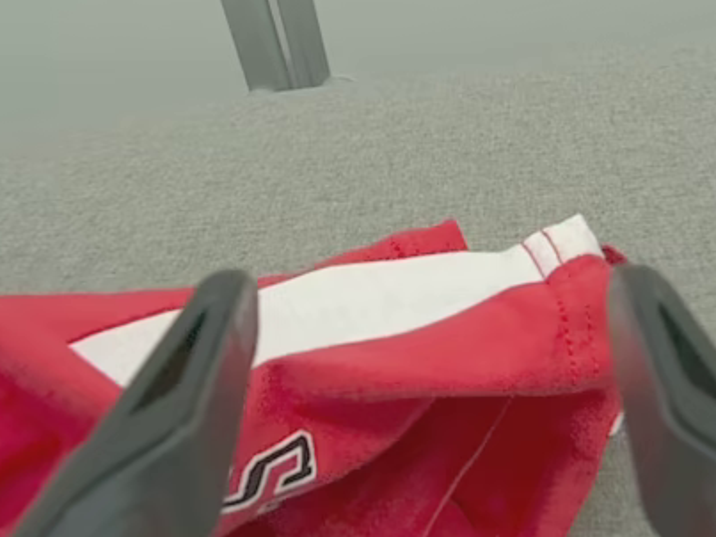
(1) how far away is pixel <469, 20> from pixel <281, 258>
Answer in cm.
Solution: About 48 cm.
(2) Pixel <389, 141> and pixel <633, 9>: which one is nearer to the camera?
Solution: Pixel <389, 141>.
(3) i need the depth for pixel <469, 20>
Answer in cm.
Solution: About 73 cm.
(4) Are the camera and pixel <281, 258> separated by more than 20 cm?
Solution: Yes.
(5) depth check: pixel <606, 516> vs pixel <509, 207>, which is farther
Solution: Pixel <509, 207>.
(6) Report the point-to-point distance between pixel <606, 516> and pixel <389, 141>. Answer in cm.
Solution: About 21 cm.
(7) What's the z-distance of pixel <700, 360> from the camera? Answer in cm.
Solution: About 9 cm.
